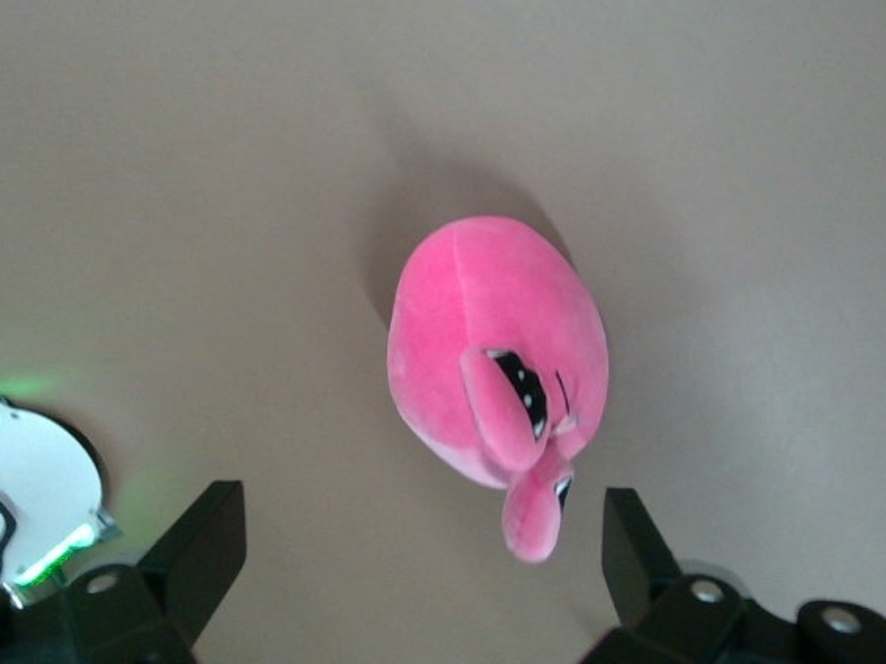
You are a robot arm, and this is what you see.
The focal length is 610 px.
Planning a pinch grasp on the pink toy: how wide is it? (Unit: centimeters) Digits only. -> 16.8
